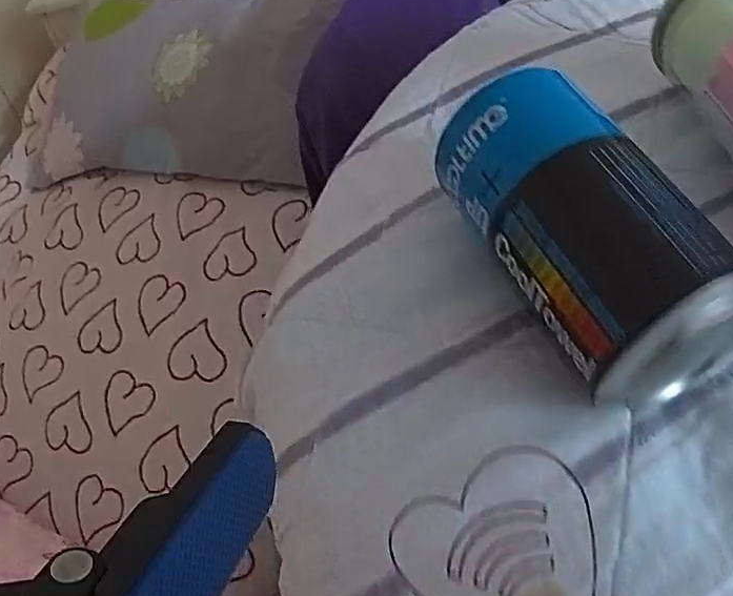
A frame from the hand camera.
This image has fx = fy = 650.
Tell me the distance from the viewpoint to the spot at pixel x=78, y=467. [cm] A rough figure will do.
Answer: 79 cm
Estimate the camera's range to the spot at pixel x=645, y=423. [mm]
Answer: 198 mm
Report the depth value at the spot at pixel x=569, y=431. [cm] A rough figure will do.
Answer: 20 cm
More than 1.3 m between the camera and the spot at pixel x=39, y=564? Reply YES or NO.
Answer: NO
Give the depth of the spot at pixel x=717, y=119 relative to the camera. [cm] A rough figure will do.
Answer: 22 cm
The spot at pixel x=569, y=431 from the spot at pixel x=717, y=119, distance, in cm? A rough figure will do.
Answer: 14 cm
